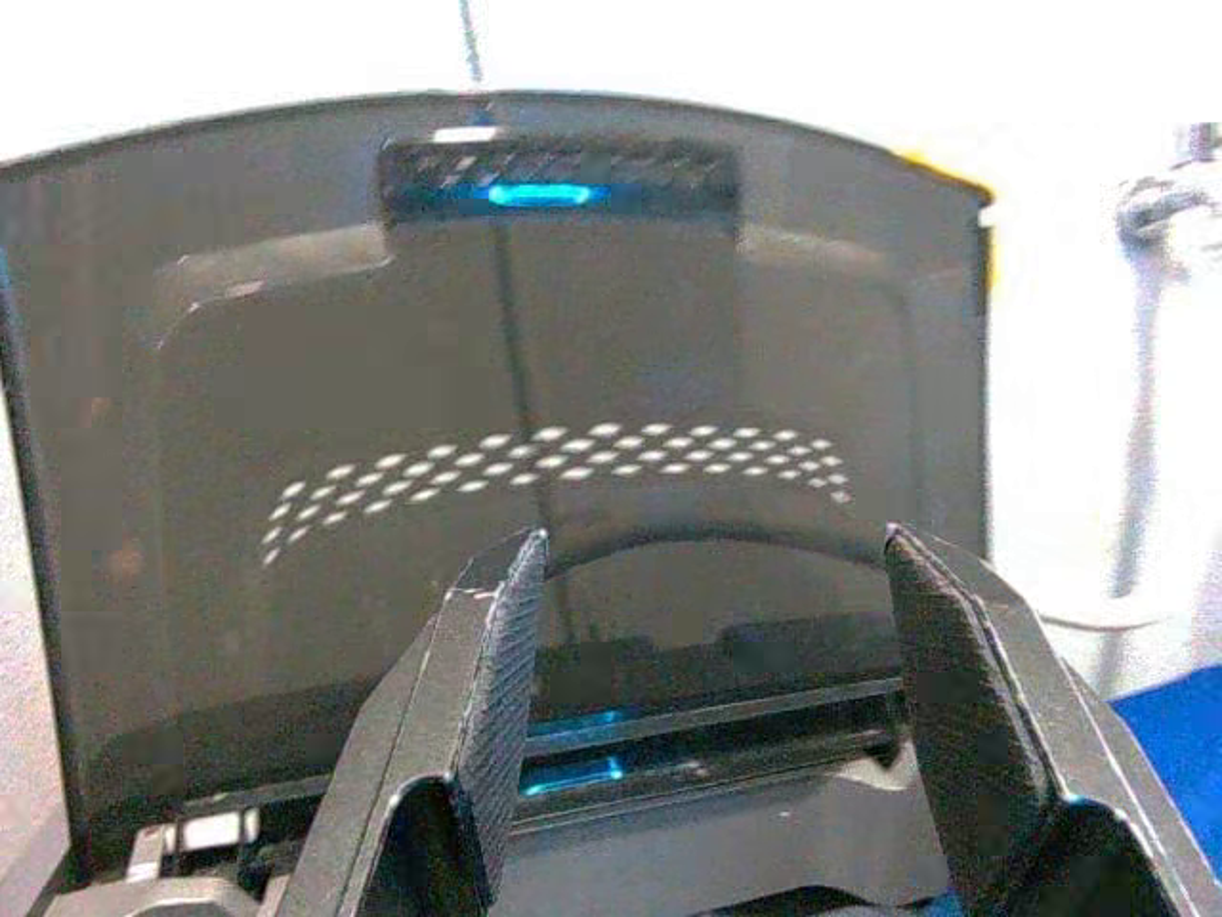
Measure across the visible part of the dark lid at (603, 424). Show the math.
Actual size ≈ 43.4 cm
Edges: (29, 511), (982, 367)
Size in pixels = √((982 - 29)² + (511 - 367)²) = 964 px
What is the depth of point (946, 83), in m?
0.518
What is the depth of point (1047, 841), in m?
0.067
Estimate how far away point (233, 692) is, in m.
0.322
